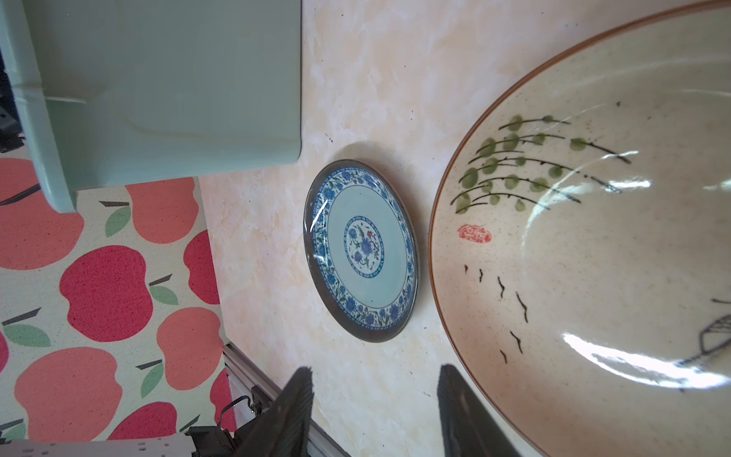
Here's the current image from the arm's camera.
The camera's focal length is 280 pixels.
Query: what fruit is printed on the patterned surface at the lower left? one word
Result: Apple
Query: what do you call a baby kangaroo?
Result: A baby kangaroo is called a joey.
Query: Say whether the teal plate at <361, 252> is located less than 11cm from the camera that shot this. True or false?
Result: False
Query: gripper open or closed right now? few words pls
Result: Open, fingers apart
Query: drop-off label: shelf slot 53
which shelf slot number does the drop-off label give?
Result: The label gives shelf slot 53.
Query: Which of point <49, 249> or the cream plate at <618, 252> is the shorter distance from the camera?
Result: Looking at point <49, 249> and the cream plate at <618, 252>, what sits nearer the lens is the cream plate at <618, 252>.
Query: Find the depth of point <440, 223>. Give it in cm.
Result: The distance from the camera to point <440, 223> is 16cm.
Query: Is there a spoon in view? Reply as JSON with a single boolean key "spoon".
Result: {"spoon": false}
